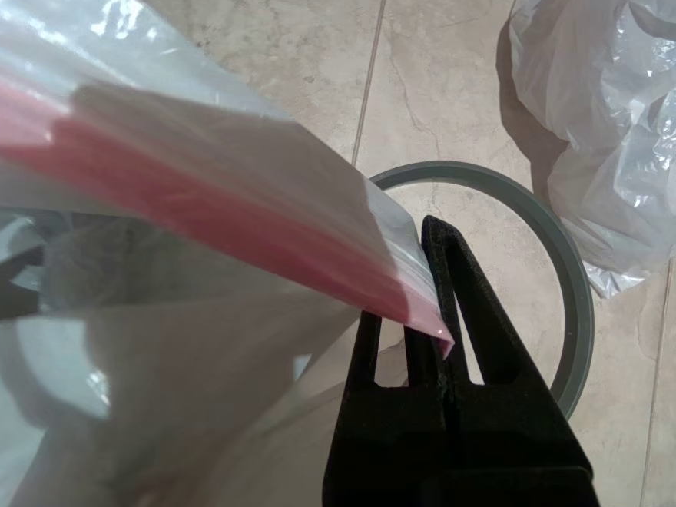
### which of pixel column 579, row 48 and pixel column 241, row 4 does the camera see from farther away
Pixel column 241, row 4.

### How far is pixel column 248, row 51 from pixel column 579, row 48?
22.6 cm.

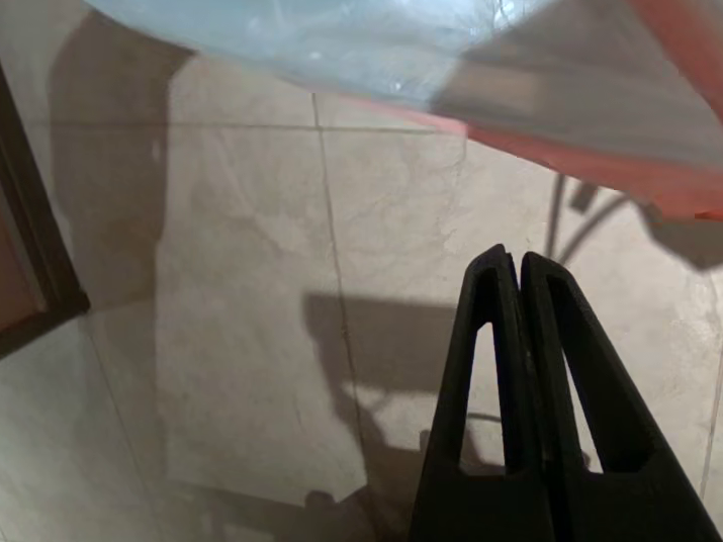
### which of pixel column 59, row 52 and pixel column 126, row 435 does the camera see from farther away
Pixel column 126, row 435.

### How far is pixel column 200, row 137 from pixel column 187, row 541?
52.1 cm.

